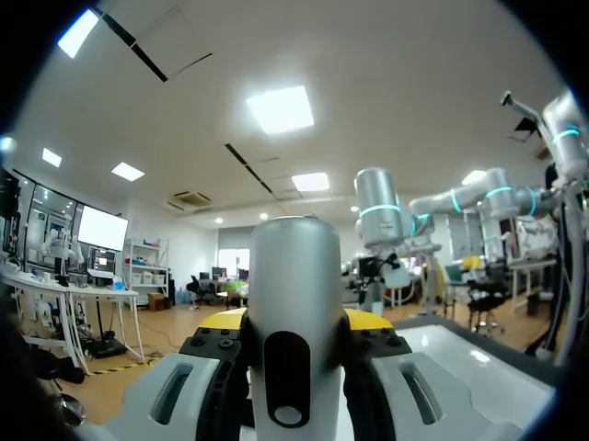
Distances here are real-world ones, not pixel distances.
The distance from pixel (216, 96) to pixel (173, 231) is 175 inches.
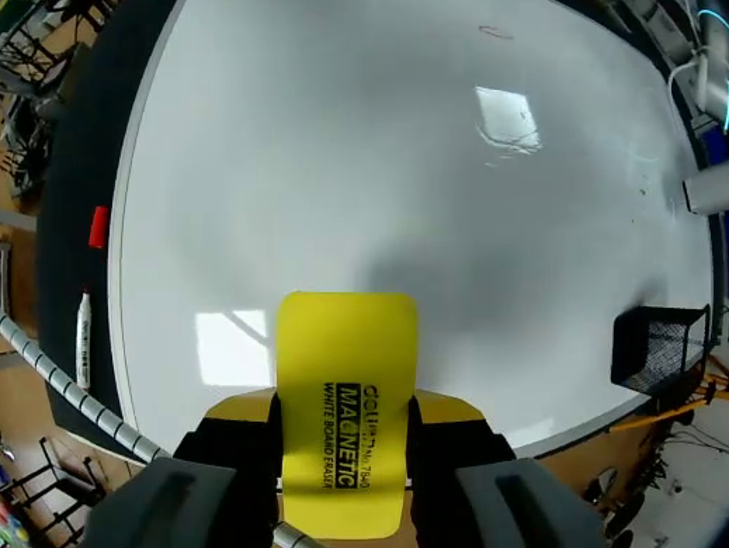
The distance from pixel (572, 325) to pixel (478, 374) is 4 inches.
